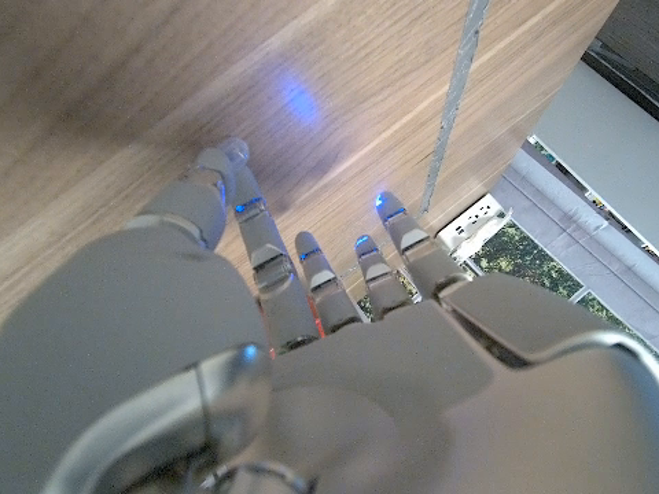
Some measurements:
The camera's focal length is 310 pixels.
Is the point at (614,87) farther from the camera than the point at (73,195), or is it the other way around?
The point at (614,87).
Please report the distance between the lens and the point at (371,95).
182 mm.
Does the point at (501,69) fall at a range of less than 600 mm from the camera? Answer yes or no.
Yes.
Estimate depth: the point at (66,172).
115 mm.
